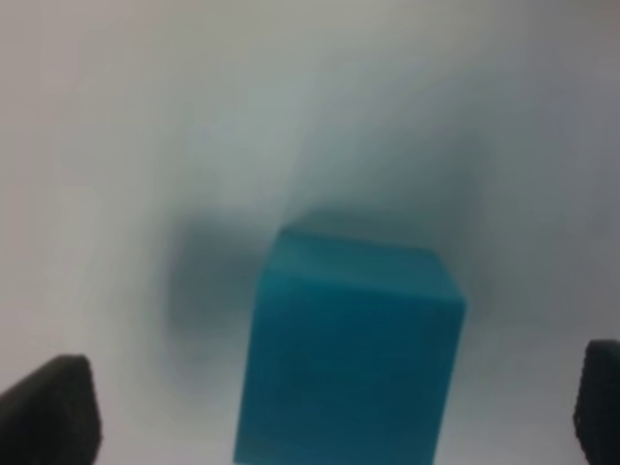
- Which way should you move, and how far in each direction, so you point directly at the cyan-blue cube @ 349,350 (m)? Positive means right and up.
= +0.003, +0.011
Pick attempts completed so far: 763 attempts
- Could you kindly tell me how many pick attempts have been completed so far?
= So far, 763 pick attempts have been completed.
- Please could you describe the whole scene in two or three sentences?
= A plain teal-blue block extends out of the bottom of the frame, against a pale greyish surface with soft shadows around it. Dark, rounded gripper tips appear at the lower left and right edges, with open space between them and the block. The whole image is rather blurry.
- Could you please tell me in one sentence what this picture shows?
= A blurry close-up shows a blue block on a pale surface, with dark gripper fingertips at the lower left and right edges.
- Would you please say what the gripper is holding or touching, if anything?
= Nothing, as far as can be seen.
